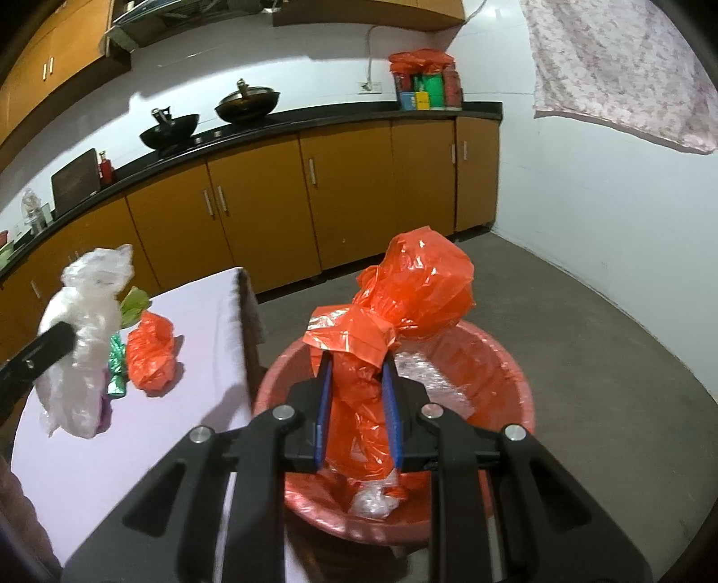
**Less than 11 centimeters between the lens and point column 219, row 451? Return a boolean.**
True

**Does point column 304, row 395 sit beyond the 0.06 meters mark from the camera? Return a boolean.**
True

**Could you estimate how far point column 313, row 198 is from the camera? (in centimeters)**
110.5 centimeters

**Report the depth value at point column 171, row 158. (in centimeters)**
77.1 centimeters

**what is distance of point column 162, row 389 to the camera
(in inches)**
10.4 inches

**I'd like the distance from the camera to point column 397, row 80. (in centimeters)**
135.7 centimeters

